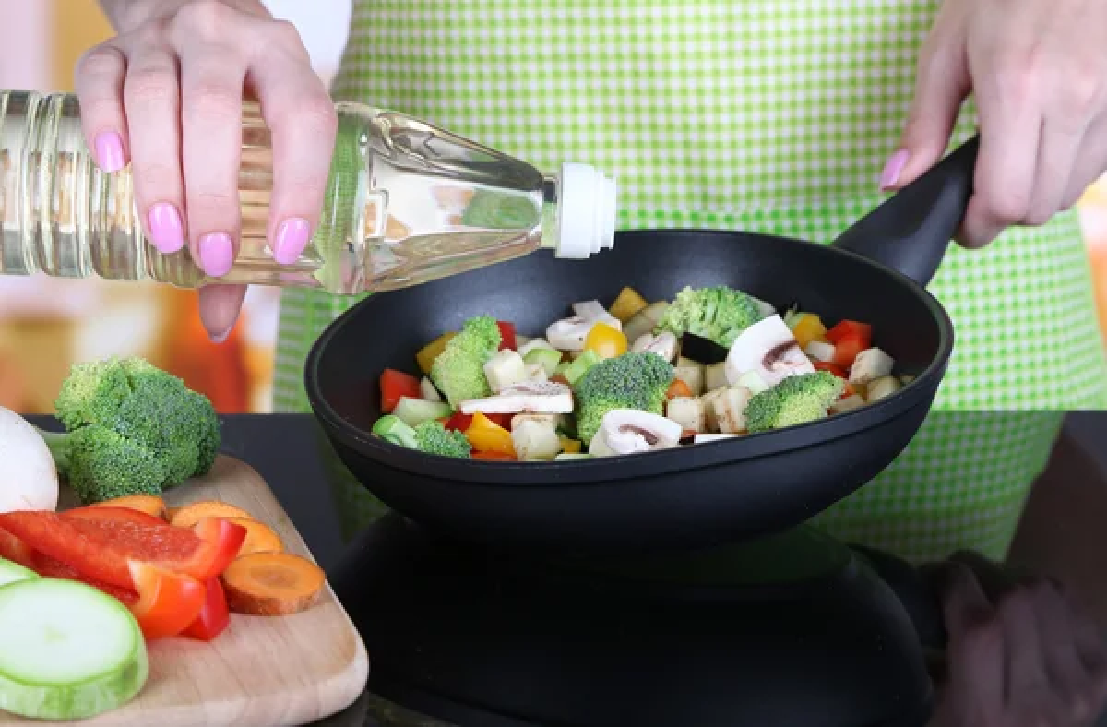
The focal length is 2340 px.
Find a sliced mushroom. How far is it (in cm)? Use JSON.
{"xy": [524, 399], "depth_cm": 91.7}
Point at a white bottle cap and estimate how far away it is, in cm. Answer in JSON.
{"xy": [585, 211], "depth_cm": 87.5}
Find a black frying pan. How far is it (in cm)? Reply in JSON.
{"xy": [665, 476], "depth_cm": 80.0}
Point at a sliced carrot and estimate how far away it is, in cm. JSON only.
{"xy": [272, 583], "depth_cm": 81.5}
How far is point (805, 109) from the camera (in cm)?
120.3
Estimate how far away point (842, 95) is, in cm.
120.0
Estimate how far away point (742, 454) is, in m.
0.797
